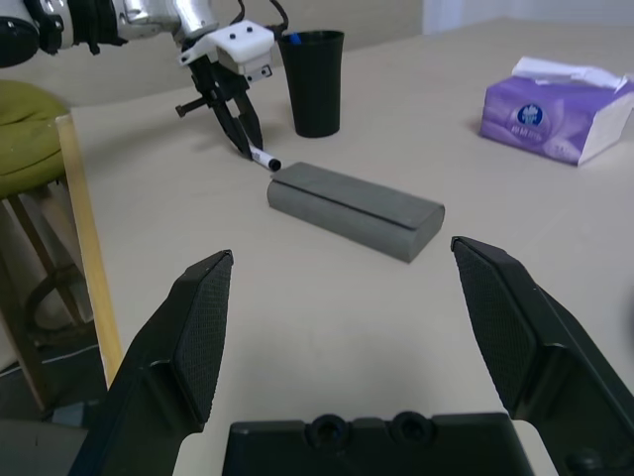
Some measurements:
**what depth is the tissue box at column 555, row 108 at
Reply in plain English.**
39.4 cm from the camera.

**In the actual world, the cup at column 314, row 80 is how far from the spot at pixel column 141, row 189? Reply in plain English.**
Just about 24.1 cm.

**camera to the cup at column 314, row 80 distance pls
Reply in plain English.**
Approximately 47.1 cm.

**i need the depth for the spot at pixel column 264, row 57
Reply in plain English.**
Estimated at 38.9 cm.

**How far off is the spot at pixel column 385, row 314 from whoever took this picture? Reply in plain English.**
26.8 cm from the camera.

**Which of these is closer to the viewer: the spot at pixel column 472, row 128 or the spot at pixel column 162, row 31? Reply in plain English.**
the spot at pixel column 162, row 31

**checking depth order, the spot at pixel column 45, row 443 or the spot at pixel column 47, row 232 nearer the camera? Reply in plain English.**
The spot at pixel column 45, row 443, by the look of it.

